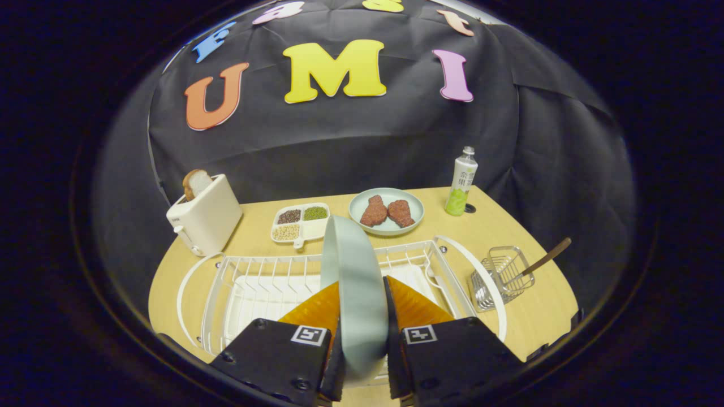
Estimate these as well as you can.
The distance from the camera to point (474, 284) is 10 inches.
Checking the white dish rack near (254, 282) against the worktop near (508, 226), the farther from the camera turns out to be the worktop.
The picture puts point (496, 298) at a depth of 5 inches.
In this image, the depth of point (290, 109) is roughly 19 inches.
